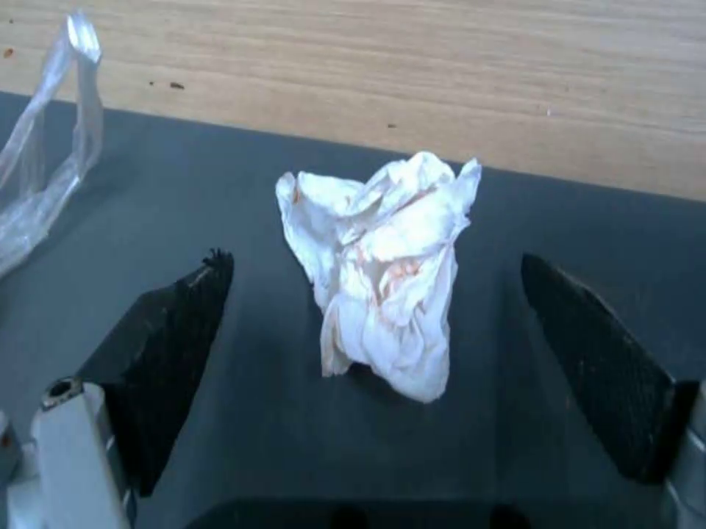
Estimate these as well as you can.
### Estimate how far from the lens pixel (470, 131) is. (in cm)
around 16 centimetres

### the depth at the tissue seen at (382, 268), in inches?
around 4 inches

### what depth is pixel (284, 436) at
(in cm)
around 10 centimetres

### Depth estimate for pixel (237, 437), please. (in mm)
around 103 millimetres

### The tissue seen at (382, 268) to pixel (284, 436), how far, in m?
around 0.05 metres

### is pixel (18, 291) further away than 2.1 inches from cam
yes

